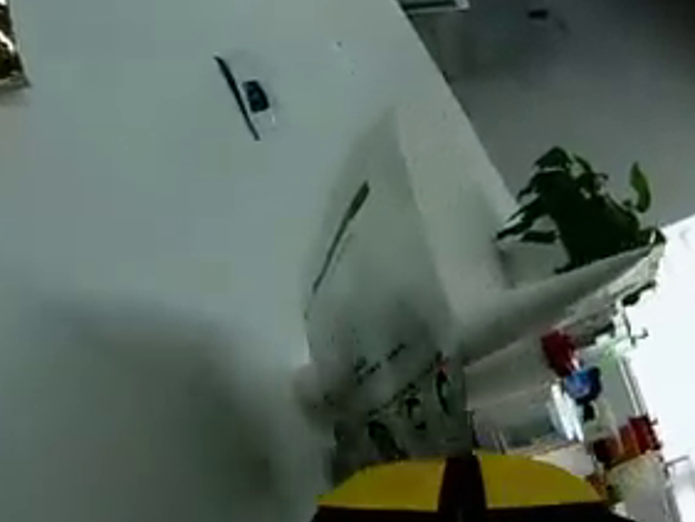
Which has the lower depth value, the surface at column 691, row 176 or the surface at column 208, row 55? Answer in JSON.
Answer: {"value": "surface at column 208, row 55"}
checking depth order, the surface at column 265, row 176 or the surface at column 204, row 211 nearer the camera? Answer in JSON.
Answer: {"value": "surface at column 204, row 211"}
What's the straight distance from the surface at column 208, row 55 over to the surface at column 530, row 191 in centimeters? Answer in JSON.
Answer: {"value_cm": 90.2}
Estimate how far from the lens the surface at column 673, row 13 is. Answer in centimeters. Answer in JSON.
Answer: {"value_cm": 259.9}
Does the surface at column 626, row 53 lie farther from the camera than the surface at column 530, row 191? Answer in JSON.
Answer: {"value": true}
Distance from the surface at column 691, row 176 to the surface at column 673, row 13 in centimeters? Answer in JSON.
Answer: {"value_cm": 125.8}
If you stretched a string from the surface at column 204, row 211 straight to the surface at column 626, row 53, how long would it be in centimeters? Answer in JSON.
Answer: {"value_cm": 323.6}
